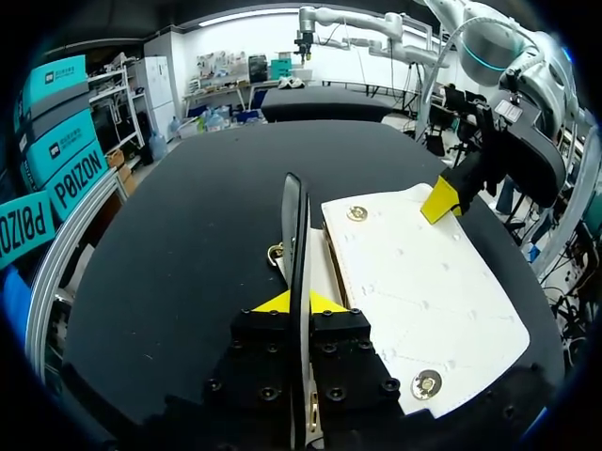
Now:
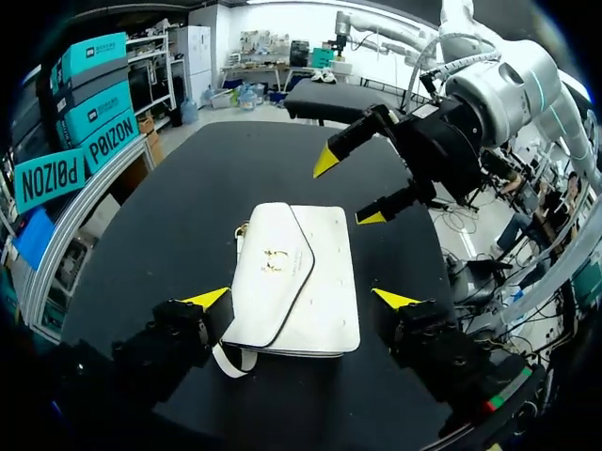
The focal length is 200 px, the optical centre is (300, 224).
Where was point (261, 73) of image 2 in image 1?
[224, 95]
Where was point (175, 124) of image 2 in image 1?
[146, 162]
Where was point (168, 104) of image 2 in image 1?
[136, 142]
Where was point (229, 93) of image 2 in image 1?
[195, 121]
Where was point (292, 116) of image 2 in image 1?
[271, 122]
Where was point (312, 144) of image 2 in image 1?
[316, 136]
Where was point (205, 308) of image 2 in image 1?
on the gripper
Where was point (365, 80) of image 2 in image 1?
[327, 82]
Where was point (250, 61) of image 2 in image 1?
[210, 85]
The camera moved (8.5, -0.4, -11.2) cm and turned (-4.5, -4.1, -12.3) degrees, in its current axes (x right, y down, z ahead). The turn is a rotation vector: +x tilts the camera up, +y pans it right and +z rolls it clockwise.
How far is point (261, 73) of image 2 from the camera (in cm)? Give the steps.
Same point in image 1: (224, 95)
Lens distortion: too large to triangulate
Depth by eye: about 324.9 cm
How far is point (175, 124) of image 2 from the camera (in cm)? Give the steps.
Same point in image 1: (146, 162)
Lens distortion: too large to triangulate
Depth by eye: about 255.7 cm
